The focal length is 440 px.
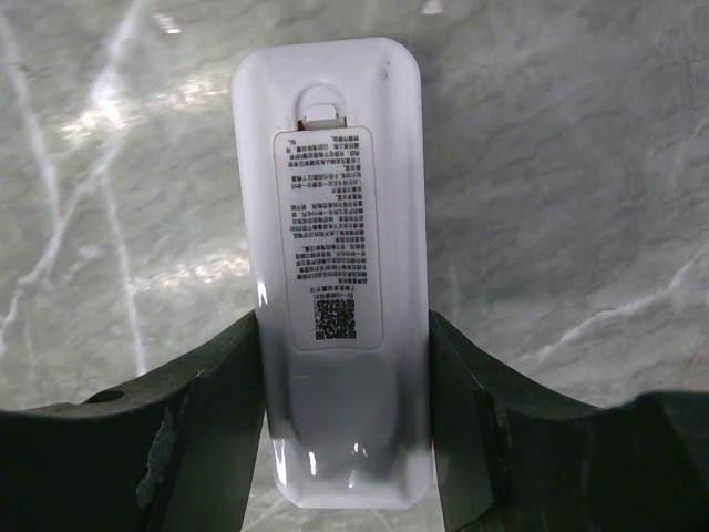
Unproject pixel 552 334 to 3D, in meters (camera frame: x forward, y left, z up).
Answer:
(0.167, -0.073, -0.027)

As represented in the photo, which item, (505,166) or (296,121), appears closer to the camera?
(296,121)

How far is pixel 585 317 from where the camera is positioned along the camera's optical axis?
164 millimetres

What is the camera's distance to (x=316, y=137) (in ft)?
0.353

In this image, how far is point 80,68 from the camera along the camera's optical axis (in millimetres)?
131

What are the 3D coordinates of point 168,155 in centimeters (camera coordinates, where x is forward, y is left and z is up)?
(14.2, 6.3, 3.5)

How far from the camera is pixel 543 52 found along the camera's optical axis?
4.97 inches

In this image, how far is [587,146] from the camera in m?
0.137

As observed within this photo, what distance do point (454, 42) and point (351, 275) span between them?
0.074 meters

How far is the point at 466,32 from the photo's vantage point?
12.4 centimetres

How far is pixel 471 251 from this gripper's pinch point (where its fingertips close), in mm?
49

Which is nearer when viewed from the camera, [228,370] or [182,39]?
[228,370]

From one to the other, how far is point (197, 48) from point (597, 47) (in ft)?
0.384

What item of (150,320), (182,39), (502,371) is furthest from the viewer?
(150,320)

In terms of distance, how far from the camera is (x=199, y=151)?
5.55 inches

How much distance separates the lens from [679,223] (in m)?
0.147

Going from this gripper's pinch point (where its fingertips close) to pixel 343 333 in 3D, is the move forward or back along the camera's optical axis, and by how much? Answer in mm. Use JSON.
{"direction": "back", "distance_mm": 34}

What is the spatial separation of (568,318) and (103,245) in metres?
0.174

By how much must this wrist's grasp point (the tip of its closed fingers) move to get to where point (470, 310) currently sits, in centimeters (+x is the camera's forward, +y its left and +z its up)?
(1.4, -4.6, 0.1)

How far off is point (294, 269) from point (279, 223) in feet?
0.041

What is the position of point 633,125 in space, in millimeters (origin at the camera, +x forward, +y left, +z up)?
(134, -84, 43)

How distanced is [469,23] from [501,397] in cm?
10.4

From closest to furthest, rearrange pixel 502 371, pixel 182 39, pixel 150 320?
pixel 502 371
pixel 182 39
pixel 150 320

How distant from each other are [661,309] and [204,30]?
0.183 metres

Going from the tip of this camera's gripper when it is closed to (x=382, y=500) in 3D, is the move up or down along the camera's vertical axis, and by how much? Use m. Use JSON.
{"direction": "down", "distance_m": 0.049}

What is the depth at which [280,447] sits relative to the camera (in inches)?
4.72
